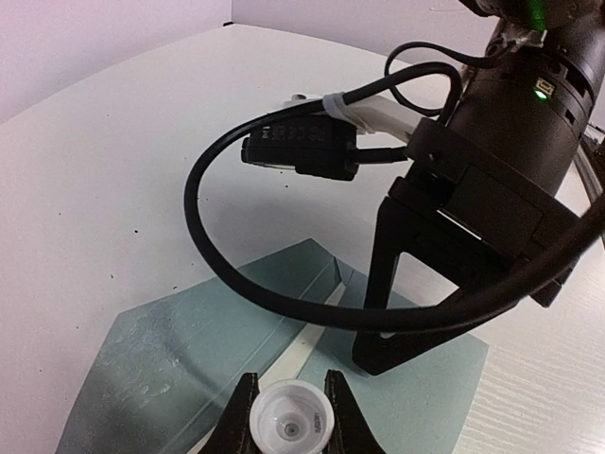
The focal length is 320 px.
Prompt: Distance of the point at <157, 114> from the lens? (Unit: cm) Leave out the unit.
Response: 30.2

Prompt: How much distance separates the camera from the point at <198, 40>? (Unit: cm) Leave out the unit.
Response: 51.4

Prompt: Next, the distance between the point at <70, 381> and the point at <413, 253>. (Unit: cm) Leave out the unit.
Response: 17.2

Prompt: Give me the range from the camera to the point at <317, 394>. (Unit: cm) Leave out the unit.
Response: 7.0

